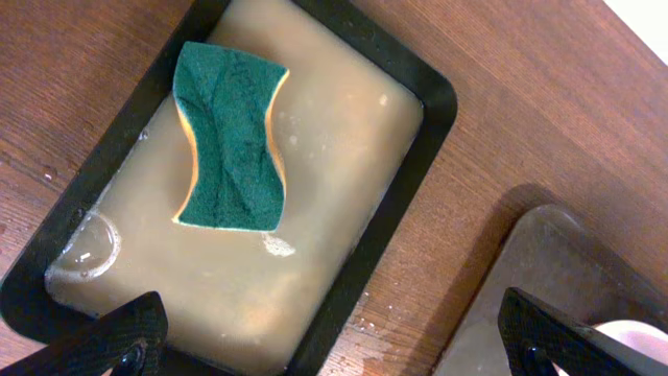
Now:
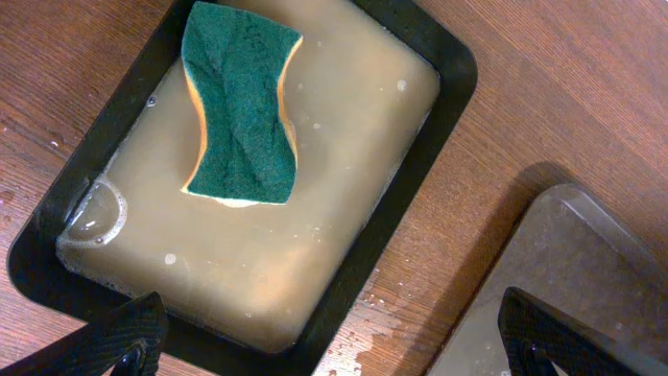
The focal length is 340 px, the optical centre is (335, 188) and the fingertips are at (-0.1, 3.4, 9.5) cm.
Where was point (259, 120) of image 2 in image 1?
[247, 151]
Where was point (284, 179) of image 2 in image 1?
[272, 206]
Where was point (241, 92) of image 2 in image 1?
[230, 125]
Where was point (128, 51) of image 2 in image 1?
[123, 87]
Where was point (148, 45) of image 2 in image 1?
[142, 81]
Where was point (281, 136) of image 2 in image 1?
[268, 166]
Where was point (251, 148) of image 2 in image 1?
[239, 178]
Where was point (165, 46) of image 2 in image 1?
[157, 83]
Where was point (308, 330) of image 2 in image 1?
[299, 355]
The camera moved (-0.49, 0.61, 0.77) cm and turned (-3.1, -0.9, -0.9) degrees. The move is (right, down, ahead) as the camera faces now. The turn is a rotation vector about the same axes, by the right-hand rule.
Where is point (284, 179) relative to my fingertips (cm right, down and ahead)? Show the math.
Match in image 1: (272, 206)
Lens distortion: small
Without the rotation = (272, 206) rotated by (3.1, 0.9, 0.9) degrees = (277, 187)
Disparity in y = 187 - 179 = 8 px, too small to triangulate
Depth by eye ≈ 21.6 cm
Right of the camera = (x - centre x) · depth / focal length = (284 - 335) · 21.6 / 340 = -3.2 cm
Down from the camera = (y - centre y) · depth / focal length = (179 - 188) · 21.6 / 340 = -0.6 cm
From the fingertips = (right, down, depth) - fingertips = (-3.2, -0.6, 21.6) - (-0.1, 3.4, 9.5) = (-3.1, -4.0, 12.1) cm
Would closing now pinch that exact spot? no
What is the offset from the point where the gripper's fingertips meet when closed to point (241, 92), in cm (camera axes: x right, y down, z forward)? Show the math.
Match in image 1: (230, 125)
Lens distortion: small, but the shift is too small to rely on once the turn is undone
Depth by eye ≈ 20.3 cm
Right of the camera = (x - centre x) · depth / focal length = (241 - 335) · 20.3 / 340 = -5.6 cm
Down from the camera = (y - centre y) · depth / focal length = (92 - 188) · 20.3 / 340 = -5.7 cm
From the fingertips = (right, down, depth) - fingertips = (-5.6, -5.7, 20.3) - (-0.1, 3.4, 9.5) = (-5.5, -9.1, 10.8) cm
Would closing now pinch that exact spot? no
